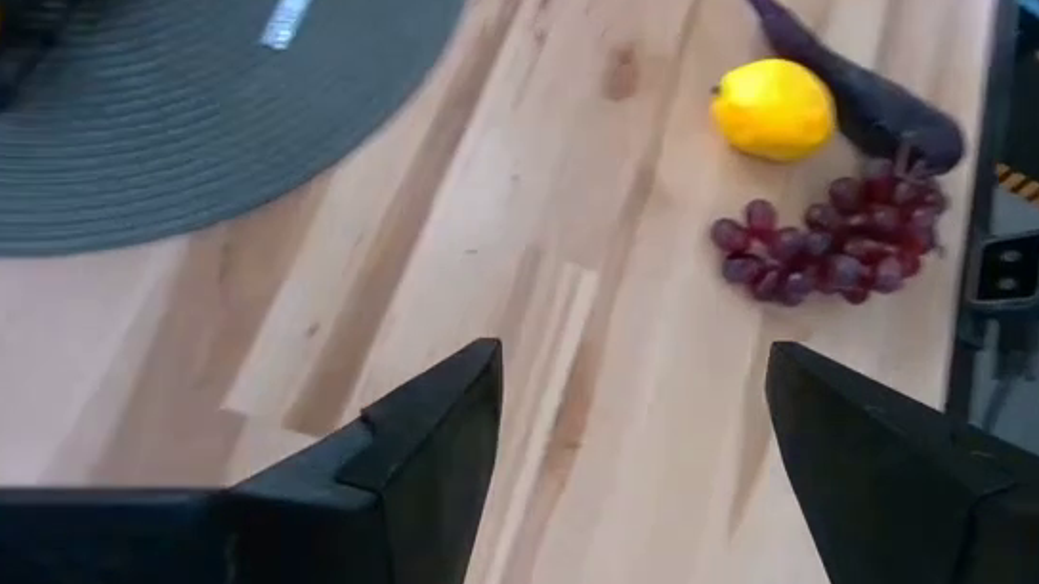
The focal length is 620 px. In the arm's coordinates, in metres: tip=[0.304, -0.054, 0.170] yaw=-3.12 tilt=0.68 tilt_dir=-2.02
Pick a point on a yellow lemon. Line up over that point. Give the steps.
Yellow lemon: at (774, 111)
Where the gripper would land: (475, 399)
Error right in the image ≈ 0.140 m
Error up in the image ≈ 0.143 m
Image right, in the arm's axes = (cos(yaw), sin(yaw)) = (cos(-3.12), sin(-3.12)) = (-1.000, -0.022)
Image up, in the arm's axes = (-sin(yaw), cos(yaw)) = (0.022, -1.000)
Move = error right * image right + error up * image up = 0.140 * (-1.000, -0.022) + 0.143 * (0.022, -1.000) = (-0.137, -0.146) m
Target = tip + move = (0.304, -0.054) + (-0.137, -0.146) = (0.167, -0.200) m
Length of the move = sqrt((-0.137)^2 + (-0.146)^2) = 0.200 m
Lined up already (within 0.02 m)? 0.200 >= 0.02, so no
